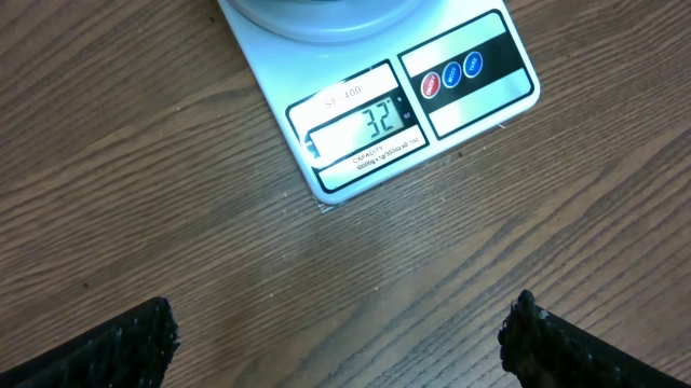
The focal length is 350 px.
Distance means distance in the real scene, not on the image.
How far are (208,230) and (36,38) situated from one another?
0.551 feet

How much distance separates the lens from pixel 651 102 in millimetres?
226

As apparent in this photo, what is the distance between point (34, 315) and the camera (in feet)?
0.684

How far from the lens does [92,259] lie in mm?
212

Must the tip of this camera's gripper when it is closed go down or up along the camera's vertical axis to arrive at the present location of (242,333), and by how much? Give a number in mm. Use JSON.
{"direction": "down", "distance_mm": 50}

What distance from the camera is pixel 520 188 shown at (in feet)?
0.722

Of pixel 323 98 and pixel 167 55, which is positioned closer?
pixel 323 98

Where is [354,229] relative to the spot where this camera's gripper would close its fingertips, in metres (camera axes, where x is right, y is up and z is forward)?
(0.006, 0.013, 0.121)

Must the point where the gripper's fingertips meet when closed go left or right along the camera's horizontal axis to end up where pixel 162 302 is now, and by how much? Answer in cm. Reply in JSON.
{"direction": "left", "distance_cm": 4.8}

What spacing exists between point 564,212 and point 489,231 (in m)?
0.049

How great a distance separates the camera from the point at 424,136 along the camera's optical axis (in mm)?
206

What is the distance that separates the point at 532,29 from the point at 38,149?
12.82 inches

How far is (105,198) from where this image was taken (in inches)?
8.47

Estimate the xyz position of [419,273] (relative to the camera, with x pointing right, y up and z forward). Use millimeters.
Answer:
(45, -48, 215)

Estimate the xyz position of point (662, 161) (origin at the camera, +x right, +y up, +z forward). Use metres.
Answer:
(0.203, 0.022, 0.223)

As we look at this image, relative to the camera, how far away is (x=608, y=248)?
0.714 feet

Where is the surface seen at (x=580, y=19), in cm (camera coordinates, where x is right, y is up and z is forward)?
(15.5, 11.6, 23.0)

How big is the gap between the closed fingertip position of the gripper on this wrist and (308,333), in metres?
0.127

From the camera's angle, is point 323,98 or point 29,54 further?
point 29,54

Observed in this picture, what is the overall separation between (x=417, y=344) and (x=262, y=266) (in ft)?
0.343

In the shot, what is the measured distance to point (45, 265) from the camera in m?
0.211

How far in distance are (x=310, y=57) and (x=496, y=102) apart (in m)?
0.113

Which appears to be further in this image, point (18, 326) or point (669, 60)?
point (669, 60)

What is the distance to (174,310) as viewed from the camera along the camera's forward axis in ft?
0.690

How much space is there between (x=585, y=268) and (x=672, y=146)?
9.9cm
